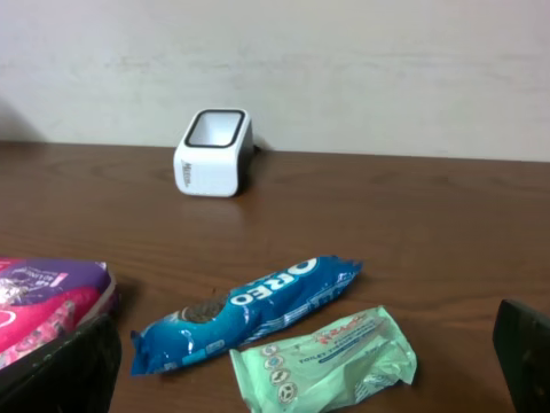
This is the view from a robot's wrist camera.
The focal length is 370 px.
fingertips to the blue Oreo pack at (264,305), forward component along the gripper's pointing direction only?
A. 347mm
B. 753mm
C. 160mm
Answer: C. 160mm
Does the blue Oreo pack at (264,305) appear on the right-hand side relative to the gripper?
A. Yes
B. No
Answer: B. No
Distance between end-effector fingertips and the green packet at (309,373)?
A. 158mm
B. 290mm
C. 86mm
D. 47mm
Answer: A. 158mm
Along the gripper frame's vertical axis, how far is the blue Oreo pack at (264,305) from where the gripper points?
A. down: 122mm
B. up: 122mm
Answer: A. down: 122mm
